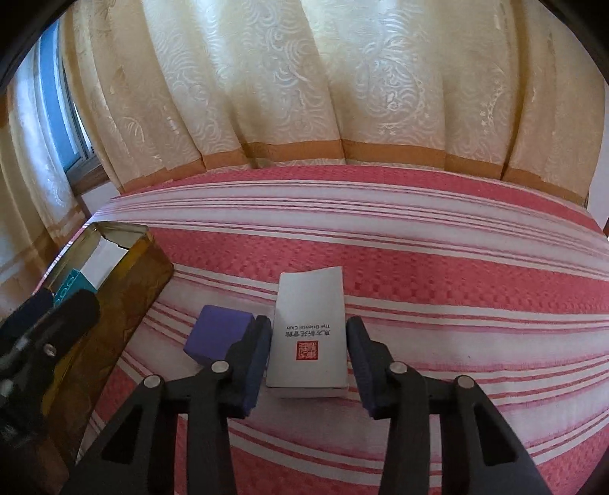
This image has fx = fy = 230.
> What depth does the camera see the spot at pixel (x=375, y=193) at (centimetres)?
25.1 centimetres
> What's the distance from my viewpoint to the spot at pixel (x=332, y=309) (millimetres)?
116 millimetres
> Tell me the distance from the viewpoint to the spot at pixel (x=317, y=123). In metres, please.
0.282 metres
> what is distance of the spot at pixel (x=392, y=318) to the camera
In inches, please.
5.6 inches
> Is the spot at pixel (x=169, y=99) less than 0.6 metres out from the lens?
yes
